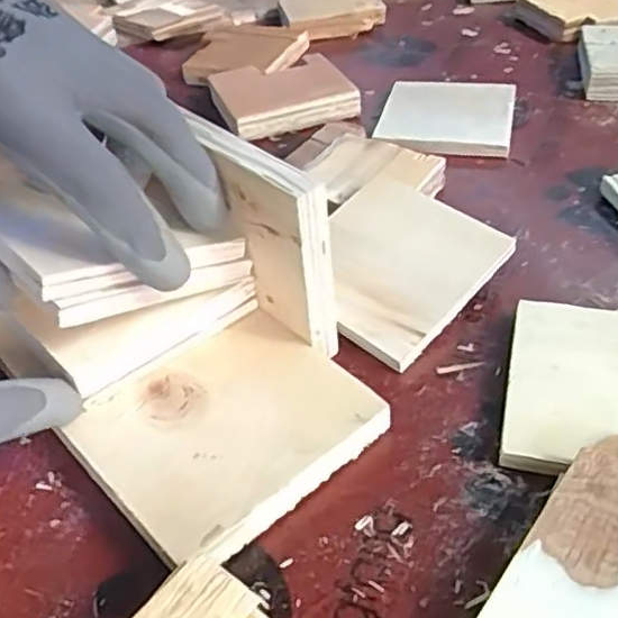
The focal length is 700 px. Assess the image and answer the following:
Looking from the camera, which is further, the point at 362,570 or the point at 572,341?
the point at 572,341

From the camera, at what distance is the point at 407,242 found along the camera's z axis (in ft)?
1.158

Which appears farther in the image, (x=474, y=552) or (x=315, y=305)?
(x=315, y=305)

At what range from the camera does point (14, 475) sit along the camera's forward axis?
0.297 m

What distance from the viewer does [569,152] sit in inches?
17.49

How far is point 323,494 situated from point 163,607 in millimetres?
80

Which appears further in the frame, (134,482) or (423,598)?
(134,482)

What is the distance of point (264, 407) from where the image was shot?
11.51 inches

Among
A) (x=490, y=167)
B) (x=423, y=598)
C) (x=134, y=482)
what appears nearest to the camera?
(x=423, y=598)

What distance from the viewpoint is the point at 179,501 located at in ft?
0.856

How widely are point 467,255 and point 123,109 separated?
0.558ft

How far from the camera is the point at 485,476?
0.276 m

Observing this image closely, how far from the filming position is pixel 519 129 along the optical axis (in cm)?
47.6

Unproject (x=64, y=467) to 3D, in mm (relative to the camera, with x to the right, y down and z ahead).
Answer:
(-101, 66, 298)

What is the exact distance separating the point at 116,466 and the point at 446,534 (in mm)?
129

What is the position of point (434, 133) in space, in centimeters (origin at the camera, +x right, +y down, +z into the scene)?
(8.3, -11.5, 45.7)

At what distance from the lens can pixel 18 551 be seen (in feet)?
0.894

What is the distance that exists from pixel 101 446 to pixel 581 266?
24.9cm

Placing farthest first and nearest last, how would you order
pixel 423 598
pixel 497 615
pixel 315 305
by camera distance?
pixel 315 305 > pixel 423 598 > pixel 497 615

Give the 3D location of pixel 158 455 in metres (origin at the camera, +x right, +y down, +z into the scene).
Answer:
(-0.058, 0.057, 0.278)

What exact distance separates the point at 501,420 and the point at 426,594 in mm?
80

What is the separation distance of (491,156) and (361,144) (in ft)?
0.278

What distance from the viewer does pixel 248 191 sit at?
29.3 centimetres
